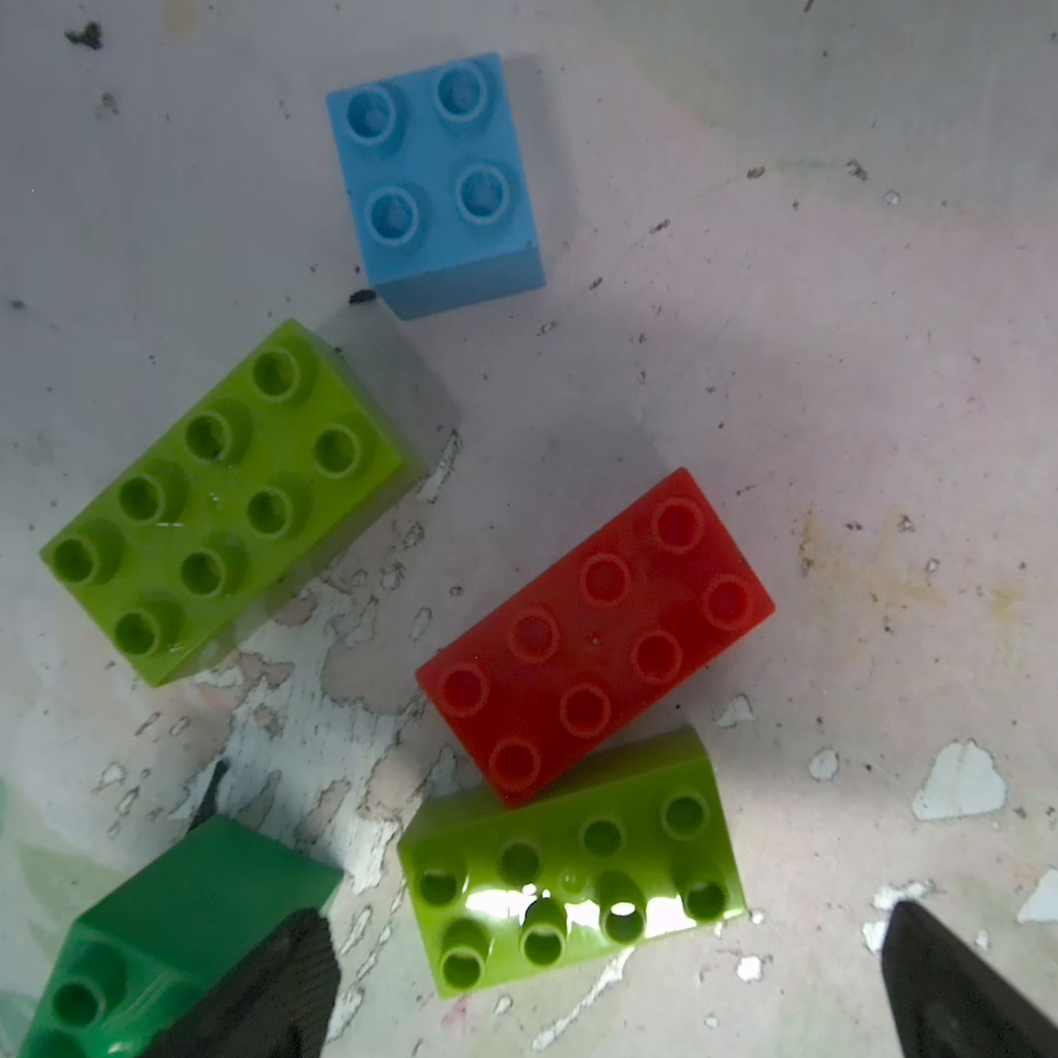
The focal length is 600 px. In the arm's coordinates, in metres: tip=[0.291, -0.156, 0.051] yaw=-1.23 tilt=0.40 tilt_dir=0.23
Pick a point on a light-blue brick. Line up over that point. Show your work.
Light-blue brick: pixel (424, 131)
Where the gripper would land: (601, 849)
Gap right in the picture ≈ -0.031 m
Gap up in the picture ≈ 0.123 m
Picture right, in the arm's axes = (cos(yaw), sin(yaw)) = (cos(-1.23), sin(-1.23)) = (0.334, -0.942)
Picture up, in the arm's axes = (-sin(yaw), cos(yaw)) = (0.942, 0.334)
Move = gap right · picture right + gap up · picture up = -0.031 · (0.334, -0.942) + 0.123 · (0.942, 0.334) = (0.106, 0.070) m
Target = tip + move = (0.291, -0.156) + (0.106, 0.070) = (0.397, -0.086) m
Length of the move = √(0.106² + 0.070²) = 0.127 m
Lined up before moving (within 0.02 m)? 0.127 ≥ 0.02, so no
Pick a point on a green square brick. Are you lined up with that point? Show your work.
Green square brick: pixel (157, 941)
Where the gripper would land: (601, 849)
Gap right in the picture ≈ -0.076 m
Gap up in the picture ≈ -0.008 m
Picture right, in the arm's axes = (cos(yaw), sin(yaw)) = (cos(-1.23), sin(-1.23)) = (0.334, -0.942)
Picture up, in the arm's axes = (-sin(yaw), cos(yaw)) = (0.942, 0.334)
Move = gap right · picture right + gap up · picture up = -0.076 · (0.334, -0.942) + (-0.008) · (0.942, 0.334) = (-0.033, 0.069) m
Target = tip + move = (0.291, -0.156) + (-0.033, 0.069) = (0.258, -0.087) m
Length of the move = √((-0.033)² + 0.069²) = 0.076 m
Lined up (within 0.02 m)? 0.076 ≥ 0.02, so no
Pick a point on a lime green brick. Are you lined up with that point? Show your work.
Lime green brick: pixel (282, 465)
Where the gripper would land: (601, 849)
Gap right in the picture ≈ -0.059 m
Gap up in the picture ≈ 0.068 m
Picture right, in the arm's axes = (cos(yaw), sin(yaw)) = (cos(-1.23), sin(-1.23)) = (0.334, -0.942)
Picture up, in the arm's axes = (-sin(yaw), cos(yaw)) = (0.942, 0.334)
Move = gap right · picture right + gap up · picture up = -0.059 · (0.334, -0.942) + 0.068 · (0.942, 0.334) = (0.044, 0.078) m
Target = tip + move = (0.291, -0.156) + (0.044, 0.078) = (0.335, -0.078) m
Length of the move = √(0.044² + 0.078²) = 0.090 m
Lined up (within 0.02 m)? 0.090 ≥ 0.02, so no
